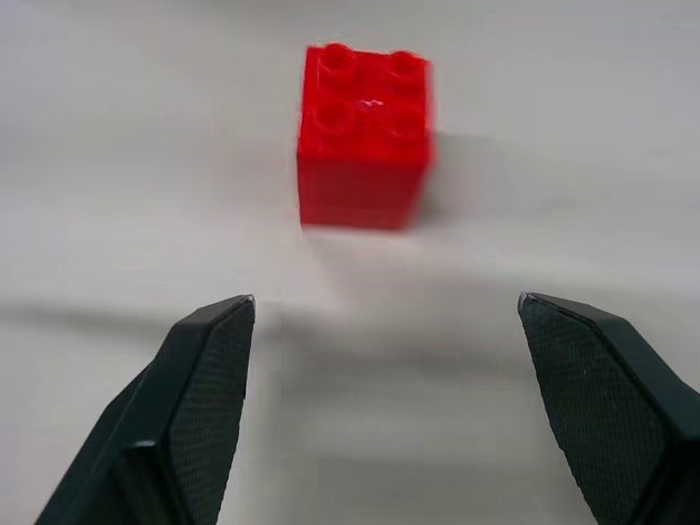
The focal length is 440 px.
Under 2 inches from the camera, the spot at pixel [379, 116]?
Nope
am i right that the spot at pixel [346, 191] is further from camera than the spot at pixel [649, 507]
Yep
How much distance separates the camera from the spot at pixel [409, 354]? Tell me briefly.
Roughly 4.4 inches from the viewpoint.
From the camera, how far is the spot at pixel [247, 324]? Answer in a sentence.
I'd say 3.6 inches.
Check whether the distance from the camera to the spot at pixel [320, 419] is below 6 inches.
Yep
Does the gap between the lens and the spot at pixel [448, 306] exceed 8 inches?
Nope
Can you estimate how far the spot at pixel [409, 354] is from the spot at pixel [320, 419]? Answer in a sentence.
I'd say 1.1 inches.
